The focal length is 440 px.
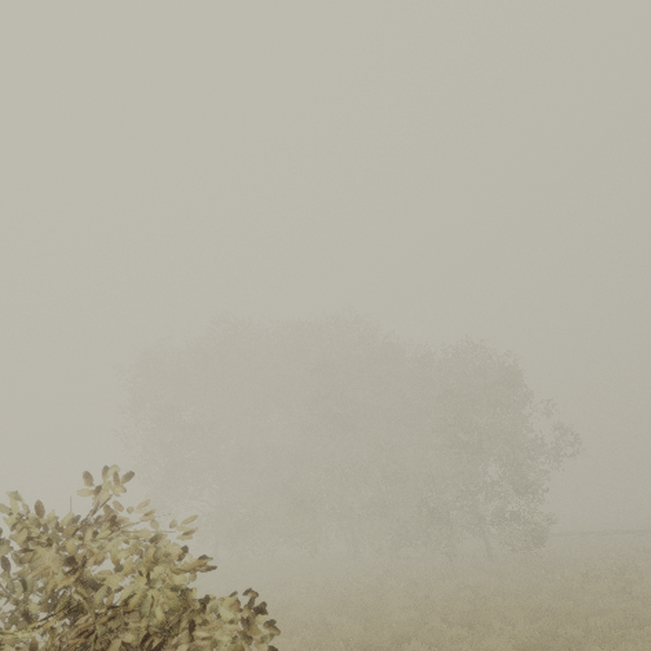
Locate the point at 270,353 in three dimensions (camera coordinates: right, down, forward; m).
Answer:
(-4.01, 2.24, 31.34)

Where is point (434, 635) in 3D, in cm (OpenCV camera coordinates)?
(277, 799, 1074)

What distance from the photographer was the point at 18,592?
3718mm

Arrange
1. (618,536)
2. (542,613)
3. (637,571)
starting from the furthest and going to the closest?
(618,536) > (637,571) > (542,613)

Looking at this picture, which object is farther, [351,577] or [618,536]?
[618,536]

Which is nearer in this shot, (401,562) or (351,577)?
(351,577)

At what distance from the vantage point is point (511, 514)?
2126 cm

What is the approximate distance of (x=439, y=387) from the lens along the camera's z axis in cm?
2623

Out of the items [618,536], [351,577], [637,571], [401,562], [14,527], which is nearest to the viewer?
[14,527]

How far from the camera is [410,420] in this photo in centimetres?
2614

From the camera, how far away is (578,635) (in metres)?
9.74

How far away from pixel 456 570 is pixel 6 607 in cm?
1976

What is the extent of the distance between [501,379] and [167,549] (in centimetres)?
2175

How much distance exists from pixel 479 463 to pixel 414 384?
6.09 m

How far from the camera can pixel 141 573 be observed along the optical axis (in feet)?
11.4

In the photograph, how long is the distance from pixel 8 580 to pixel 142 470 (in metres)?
32.7

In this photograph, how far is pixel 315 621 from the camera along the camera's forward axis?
522 inches

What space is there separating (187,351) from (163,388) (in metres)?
3.18

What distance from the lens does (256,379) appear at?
30.2m

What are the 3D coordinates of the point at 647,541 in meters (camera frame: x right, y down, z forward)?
(19.13, 13.10, 26.08)

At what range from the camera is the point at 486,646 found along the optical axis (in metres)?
8.92

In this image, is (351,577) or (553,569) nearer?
(553,569)
